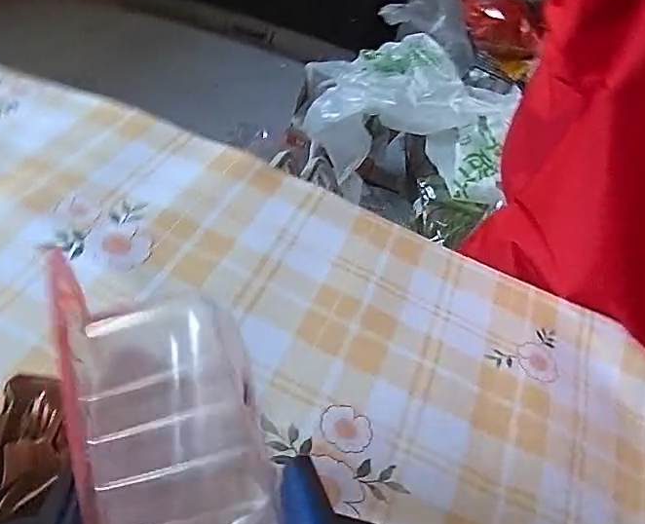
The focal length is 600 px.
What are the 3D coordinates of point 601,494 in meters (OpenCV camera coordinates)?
(0.166, 0.124, 0.299)

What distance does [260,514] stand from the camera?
0.111 m

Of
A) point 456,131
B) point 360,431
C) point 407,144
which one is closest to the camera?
point 360,431

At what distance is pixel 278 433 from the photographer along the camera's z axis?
0.265 metres

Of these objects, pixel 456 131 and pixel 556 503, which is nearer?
pixel 556 503

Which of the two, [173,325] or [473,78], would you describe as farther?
[473,78]

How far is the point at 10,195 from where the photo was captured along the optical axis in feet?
1.077

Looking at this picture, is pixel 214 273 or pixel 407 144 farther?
pixel 407 144

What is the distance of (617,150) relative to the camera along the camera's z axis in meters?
0.328

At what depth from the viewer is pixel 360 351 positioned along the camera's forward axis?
1.048 feet

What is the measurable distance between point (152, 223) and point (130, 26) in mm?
1606

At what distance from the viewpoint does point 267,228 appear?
0.371 meters

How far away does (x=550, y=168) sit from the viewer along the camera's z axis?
15.74 inches

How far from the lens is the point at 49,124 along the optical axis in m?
0.394

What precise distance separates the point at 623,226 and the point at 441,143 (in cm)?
65.9

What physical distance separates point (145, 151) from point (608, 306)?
34.3 cm

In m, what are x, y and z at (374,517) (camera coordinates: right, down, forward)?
(0.027, 0.111, 0.249)

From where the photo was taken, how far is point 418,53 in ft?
3.478

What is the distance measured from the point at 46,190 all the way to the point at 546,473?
0.335 meters

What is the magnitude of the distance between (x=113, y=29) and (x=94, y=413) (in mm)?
1804

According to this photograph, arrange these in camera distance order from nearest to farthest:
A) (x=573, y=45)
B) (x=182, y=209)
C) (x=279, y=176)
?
(x=573, y=45), (x=182, y=209), (x=279, y=176)

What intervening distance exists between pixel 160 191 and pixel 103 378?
257 millimetres

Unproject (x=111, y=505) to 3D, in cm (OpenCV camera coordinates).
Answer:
(-4.1, 4.8, 10.7)
